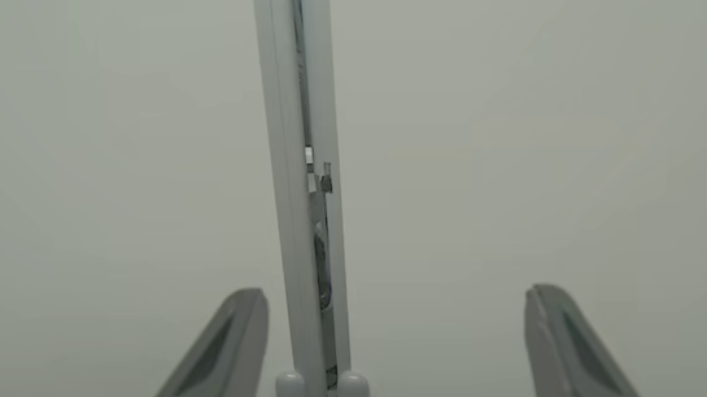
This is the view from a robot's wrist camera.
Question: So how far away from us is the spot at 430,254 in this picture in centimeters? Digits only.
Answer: 70.0

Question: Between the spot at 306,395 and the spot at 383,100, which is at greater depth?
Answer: spot at 306,395

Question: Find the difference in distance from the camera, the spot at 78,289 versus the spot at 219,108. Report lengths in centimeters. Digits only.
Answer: 11.4

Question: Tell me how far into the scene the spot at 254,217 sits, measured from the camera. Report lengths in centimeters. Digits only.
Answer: 74.2

